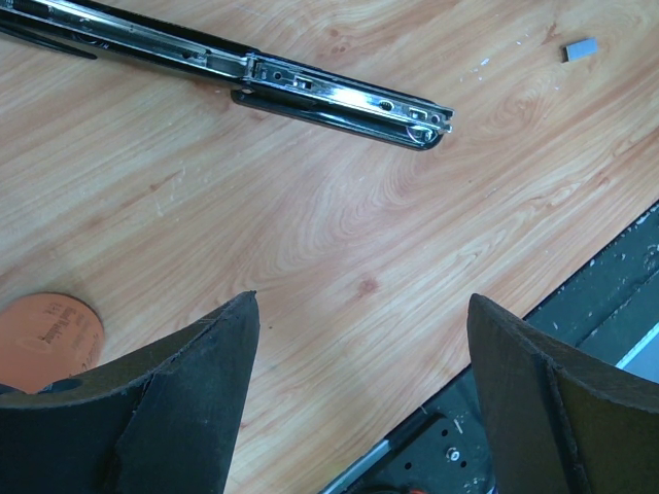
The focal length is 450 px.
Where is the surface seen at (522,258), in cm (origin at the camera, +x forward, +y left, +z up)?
(37.8, -17.0, -1.0)

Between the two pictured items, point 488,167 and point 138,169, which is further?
point 488,167

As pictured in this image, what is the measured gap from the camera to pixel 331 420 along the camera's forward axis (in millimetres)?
335

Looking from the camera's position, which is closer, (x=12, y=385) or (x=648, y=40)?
(x=12, y=385)

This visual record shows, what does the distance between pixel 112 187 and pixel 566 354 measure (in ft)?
0.839

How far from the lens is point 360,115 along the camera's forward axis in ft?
0.976

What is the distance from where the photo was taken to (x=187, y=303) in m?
0.290

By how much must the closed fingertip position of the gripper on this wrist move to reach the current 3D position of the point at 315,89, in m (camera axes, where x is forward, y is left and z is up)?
(0.123, 0.019, 0.115)

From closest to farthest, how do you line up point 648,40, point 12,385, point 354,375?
point 12,385
point 354,375
point 648,40

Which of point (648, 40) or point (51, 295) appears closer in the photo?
point (51, 295)

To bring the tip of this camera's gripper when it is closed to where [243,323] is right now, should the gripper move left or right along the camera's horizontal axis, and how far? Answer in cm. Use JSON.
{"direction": "left", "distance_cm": 3.6}

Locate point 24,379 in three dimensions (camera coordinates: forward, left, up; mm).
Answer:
(183, 119, -52)

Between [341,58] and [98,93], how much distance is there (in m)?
0.150

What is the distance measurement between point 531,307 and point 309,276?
0.700ft

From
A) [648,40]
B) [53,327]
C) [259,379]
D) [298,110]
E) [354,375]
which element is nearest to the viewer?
[53,327]

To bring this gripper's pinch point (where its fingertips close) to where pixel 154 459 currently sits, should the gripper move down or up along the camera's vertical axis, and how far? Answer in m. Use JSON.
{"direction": "down", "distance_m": 0.017}

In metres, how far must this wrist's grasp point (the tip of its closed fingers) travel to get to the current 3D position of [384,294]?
0.192

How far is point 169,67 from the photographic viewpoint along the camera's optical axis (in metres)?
0.253

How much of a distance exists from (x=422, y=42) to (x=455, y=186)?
0.109 m

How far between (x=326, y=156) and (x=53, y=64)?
162 millimetres

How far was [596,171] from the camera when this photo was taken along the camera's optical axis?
39.6cm

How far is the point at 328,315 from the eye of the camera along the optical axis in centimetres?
32.4

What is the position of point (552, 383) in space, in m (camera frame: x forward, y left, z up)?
(0.081, -0.042, -0.026)

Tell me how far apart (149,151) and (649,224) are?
0.462 m

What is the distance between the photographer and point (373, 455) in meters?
0.352

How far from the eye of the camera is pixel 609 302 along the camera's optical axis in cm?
41.9

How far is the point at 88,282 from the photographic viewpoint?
0.270 metres
